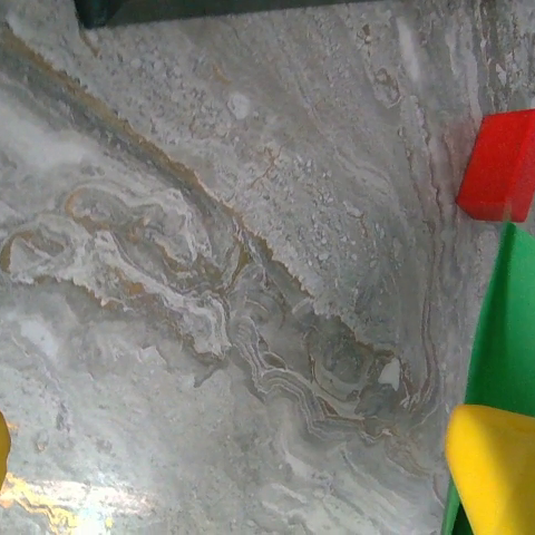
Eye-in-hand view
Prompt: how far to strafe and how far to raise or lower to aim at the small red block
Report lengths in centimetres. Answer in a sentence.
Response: The end effector points straight at the small red block after shifting 16.3cm right and 1.4cm up.

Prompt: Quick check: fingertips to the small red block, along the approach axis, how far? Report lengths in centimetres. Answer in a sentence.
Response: The small red block lies ahead of the gripper tips, along the gripper axis, by 18.4cm.

